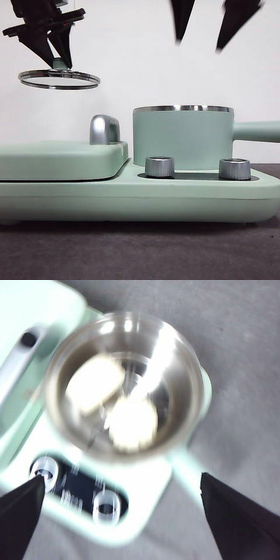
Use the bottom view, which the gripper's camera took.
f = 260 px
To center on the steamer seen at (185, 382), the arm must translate right.
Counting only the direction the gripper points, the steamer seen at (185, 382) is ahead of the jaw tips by 14.5 centimetres.
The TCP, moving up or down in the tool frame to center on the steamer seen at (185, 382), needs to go 1.3 centimetres up.
